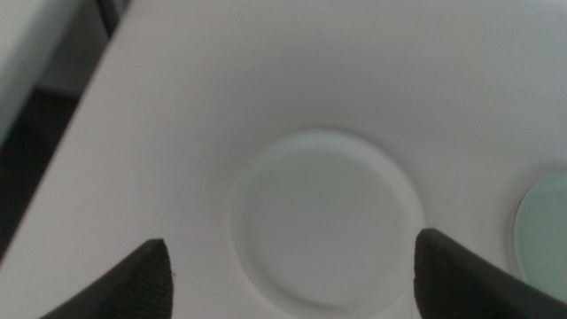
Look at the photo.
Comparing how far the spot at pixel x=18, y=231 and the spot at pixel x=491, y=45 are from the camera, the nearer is the spot at pixel x=18, y=231.
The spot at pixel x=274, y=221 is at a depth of 38.7cm.
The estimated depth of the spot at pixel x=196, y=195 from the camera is 38.9cm.
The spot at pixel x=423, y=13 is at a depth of 52.8cm.
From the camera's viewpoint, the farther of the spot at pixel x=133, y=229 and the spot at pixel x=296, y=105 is the spot at pixel x=296, y=105.
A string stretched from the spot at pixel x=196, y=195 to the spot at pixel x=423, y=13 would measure 37.7cm.
